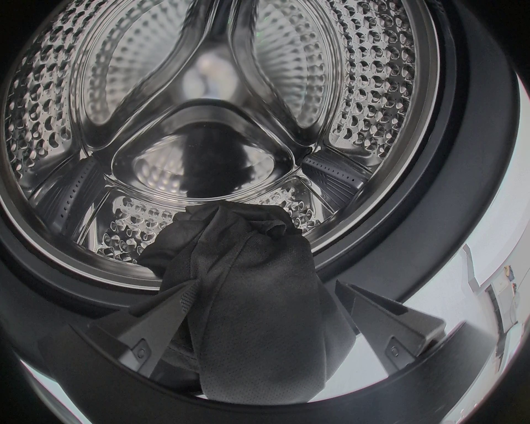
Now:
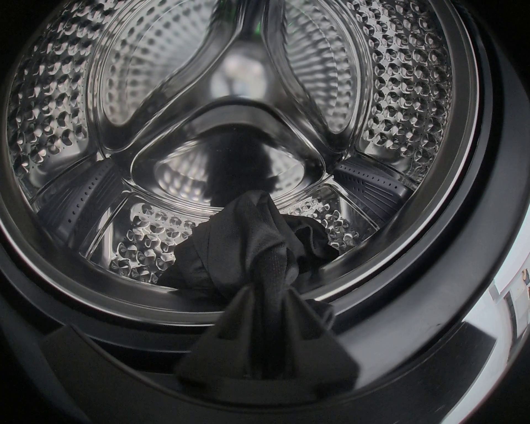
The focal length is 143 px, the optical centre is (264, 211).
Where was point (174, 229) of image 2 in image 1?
[152, 219]
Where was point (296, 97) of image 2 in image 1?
[263, 96]
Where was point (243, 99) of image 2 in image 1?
[212, 100]
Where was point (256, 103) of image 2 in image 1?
[225, 103]
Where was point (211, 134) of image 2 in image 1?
[186, 130]
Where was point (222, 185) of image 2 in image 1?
[197, 178]
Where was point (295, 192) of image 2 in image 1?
[266, 183]
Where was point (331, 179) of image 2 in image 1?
[300, 172]
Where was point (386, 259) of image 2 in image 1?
[329, 242]
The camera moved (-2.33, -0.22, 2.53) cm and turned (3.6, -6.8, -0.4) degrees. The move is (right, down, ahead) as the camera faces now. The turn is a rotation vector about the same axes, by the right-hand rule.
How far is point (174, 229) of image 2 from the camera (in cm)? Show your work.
In image 1: (152, 219)
Lens distortion: too large to triangulate
Estimated depth ≈ 22.1 cm
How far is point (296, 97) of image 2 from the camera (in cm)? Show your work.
In image 1: (263, 96)
Lens distortion: too large to triangulate
Estimated depth ≈ 18.3 cm
